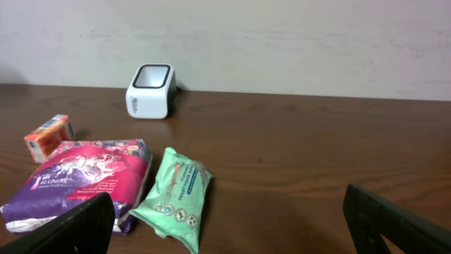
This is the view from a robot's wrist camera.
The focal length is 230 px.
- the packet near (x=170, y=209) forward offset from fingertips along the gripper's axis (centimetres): 11
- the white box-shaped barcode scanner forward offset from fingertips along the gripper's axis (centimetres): 38
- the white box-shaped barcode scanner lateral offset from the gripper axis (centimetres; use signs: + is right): -15
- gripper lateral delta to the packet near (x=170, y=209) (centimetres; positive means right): -6
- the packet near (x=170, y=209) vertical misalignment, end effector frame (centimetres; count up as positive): -11
